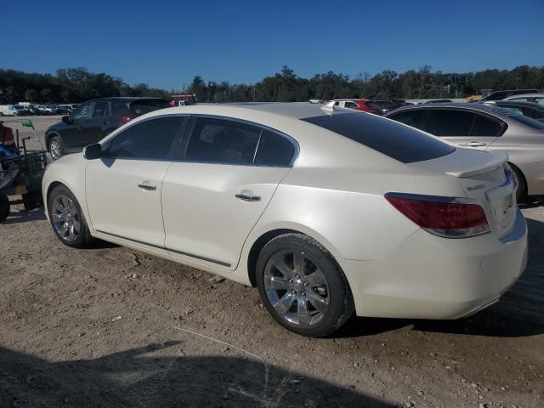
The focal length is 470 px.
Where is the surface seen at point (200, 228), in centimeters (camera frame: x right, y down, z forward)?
(-55, 19, 363)

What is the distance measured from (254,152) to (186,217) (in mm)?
755

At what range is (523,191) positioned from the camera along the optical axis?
6.51 meters

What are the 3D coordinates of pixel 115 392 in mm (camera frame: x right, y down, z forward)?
(-892, 1070, 2689)

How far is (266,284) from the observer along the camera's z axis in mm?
3338

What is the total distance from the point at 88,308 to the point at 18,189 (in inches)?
144

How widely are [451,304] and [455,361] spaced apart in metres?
0.48

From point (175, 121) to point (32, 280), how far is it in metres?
1.98

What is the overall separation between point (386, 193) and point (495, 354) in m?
1.30

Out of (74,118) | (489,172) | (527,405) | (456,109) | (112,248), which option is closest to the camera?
(527,405)

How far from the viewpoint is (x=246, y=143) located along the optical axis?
3.56m

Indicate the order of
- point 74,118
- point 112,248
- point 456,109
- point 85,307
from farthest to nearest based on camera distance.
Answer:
point 74,118 → point 456,109 → point 112,248 → point 85,307

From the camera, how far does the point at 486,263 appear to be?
2.71 m

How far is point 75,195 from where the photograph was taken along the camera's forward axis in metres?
4.75

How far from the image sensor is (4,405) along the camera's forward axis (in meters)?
2.58

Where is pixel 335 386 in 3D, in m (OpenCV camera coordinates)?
(0.37, 1.06, 2.74)

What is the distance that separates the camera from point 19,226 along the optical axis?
6121mm

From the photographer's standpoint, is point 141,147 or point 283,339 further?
point 141,147

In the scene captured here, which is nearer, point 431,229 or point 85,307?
point 431,229

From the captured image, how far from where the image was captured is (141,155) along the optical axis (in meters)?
4.23

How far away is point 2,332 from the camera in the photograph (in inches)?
134

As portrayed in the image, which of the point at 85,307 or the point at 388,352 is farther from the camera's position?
the point at 85,307

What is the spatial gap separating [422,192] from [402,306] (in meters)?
0.70
